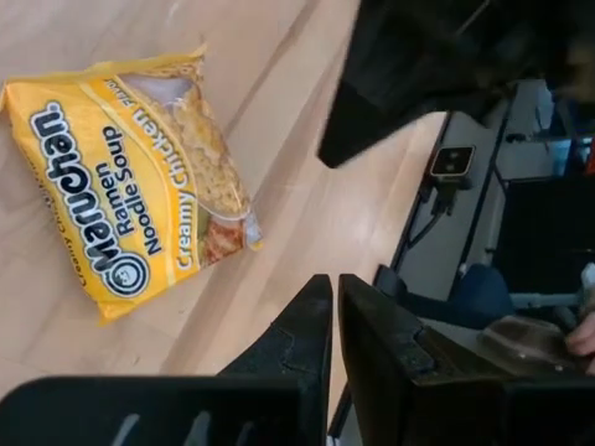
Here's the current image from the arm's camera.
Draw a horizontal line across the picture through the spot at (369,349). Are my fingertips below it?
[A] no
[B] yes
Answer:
[A] no
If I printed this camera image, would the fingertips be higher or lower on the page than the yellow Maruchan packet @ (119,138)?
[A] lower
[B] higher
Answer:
[A] lower
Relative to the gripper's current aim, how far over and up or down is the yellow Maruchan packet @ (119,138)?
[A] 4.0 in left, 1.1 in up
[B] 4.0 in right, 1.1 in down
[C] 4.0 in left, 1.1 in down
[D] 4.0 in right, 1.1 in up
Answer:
[A] 4.0 in left, 1.1 in up
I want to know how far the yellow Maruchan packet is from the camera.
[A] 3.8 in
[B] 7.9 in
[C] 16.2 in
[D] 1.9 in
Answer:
[B] 7.9 in
